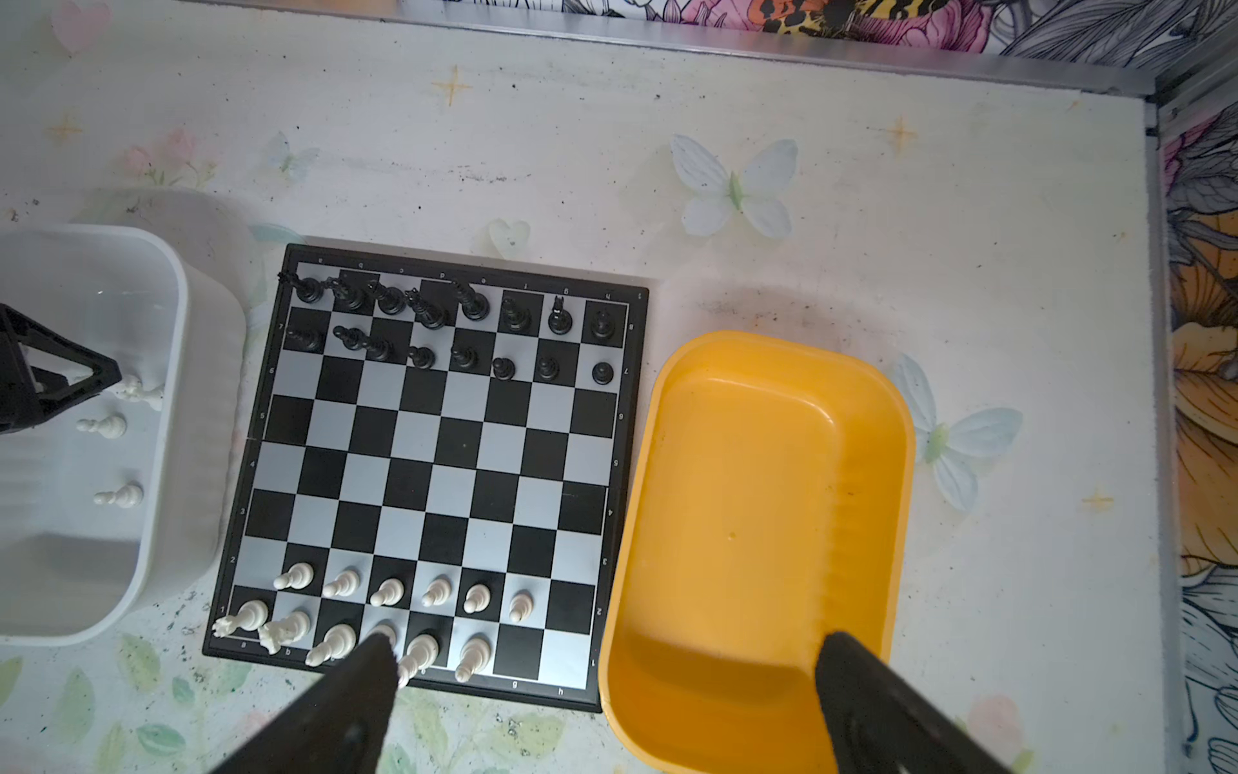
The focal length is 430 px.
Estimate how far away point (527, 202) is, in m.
0.358
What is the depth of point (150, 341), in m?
0.341
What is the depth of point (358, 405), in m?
0.321
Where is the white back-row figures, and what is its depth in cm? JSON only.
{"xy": [472, 656], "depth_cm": 28.6}
